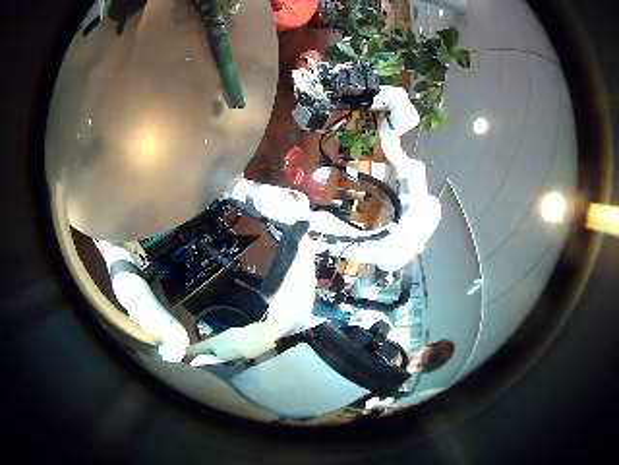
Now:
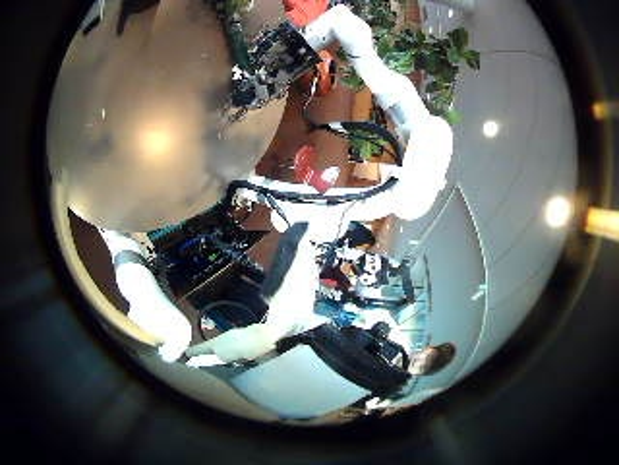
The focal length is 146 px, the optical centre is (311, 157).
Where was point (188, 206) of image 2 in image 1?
[179, 212]
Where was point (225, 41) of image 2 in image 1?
[210, 43]
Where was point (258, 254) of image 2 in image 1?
[249, 259]
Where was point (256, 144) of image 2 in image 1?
[244, 146]
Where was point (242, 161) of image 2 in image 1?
[230, 165]
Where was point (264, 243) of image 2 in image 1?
[254, 247]
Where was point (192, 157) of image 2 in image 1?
[179, 163]
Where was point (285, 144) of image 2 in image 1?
[273, 144]
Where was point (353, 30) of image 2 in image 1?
moved
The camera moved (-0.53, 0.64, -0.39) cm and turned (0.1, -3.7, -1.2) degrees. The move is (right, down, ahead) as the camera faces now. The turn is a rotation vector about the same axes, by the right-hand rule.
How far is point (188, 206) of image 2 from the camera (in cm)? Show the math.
In image 1: (179, 212)
Lens distortion: too large to triangulate
Depth by eye ≈ 28.2 cm
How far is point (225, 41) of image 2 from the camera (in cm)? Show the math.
In image 1: (210, 43)
Lens distortion: too large to triangulate
Depth by eye ≈ 29.4 cm
